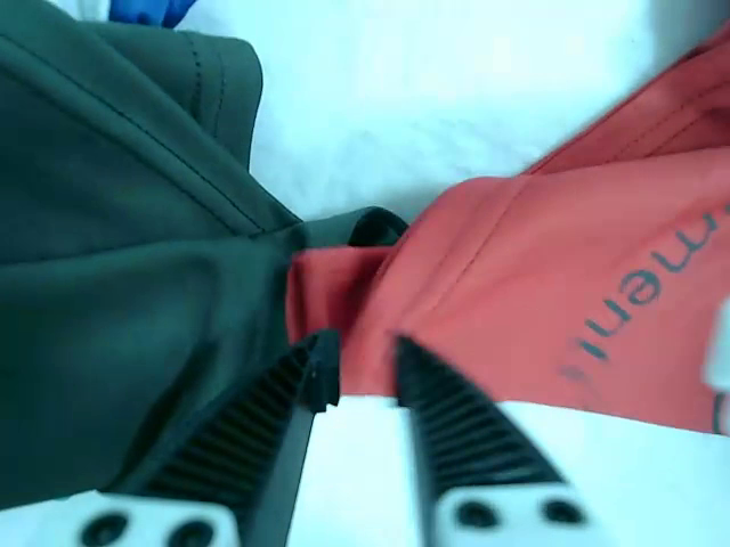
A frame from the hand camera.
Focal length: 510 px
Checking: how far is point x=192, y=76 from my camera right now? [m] 0.134
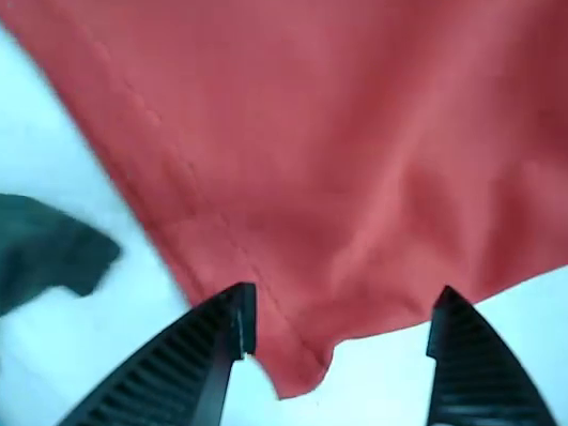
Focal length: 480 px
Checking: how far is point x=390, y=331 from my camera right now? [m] 0.185
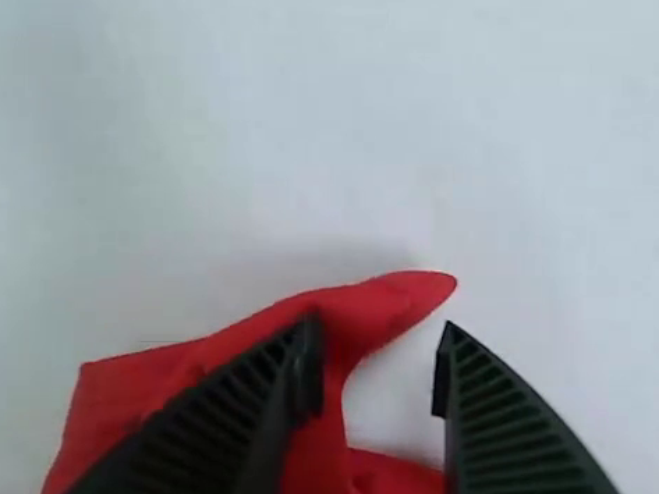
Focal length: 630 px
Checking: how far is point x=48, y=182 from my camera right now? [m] 0.173
